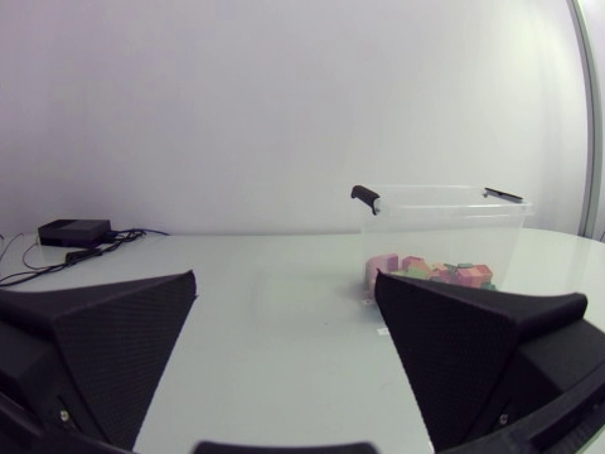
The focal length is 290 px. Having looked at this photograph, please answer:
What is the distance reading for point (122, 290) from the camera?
0.061 m

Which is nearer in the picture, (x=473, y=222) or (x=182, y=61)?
(x=473, y=222)

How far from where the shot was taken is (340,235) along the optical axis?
0.809 metres

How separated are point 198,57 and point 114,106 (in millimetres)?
300

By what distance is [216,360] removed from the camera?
315 mm

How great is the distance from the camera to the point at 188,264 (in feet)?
1.948

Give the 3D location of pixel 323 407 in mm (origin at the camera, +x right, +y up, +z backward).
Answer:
(24, -185, -250)

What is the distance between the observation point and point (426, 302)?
7.3 cm

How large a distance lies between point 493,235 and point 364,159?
18.65 inches

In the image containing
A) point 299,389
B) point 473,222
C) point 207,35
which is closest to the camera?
point 299,389

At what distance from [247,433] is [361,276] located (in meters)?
0.383

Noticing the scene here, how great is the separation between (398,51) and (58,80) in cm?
111.6

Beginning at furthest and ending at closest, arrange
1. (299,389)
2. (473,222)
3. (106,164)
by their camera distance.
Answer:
(106,164) → (473,222) → (299,389)

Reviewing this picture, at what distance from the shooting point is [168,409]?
22.7cm

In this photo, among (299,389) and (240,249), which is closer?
(299,389)

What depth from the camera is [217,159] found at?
2.426 ft

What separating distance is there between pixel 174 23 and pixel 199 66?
174 mm

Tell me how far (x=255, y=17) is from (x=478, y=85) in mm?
734

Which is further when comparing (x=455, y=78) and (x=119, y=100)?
(x=455, y=78)

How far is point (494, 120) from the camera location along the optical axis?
2.516 ft

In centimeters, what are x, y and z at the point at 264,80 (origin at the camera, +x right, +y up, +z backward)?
(-9.9, 39.2, -68.7)

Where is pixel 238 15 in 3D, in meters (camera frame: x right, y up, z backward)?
(-0.170, 0.586, -0.623)

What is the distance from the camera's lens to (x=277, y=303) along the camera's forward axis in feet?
1.497
